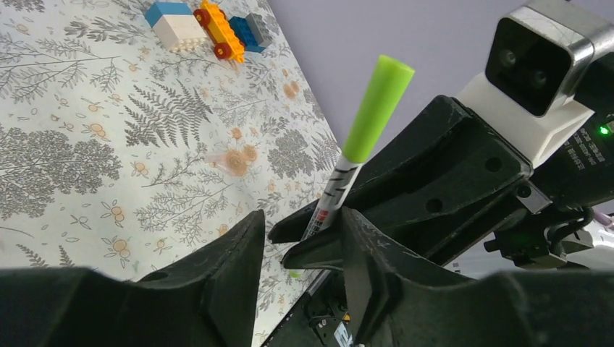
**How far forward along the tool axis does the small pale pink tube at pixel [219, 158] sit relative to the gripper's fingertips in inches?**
9

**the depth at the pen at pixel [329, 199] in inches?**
5

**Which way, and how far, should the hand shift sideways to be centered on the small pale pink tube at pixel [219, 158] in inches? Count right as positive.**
-5

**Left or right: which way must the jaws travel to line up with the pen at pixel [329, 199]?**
right

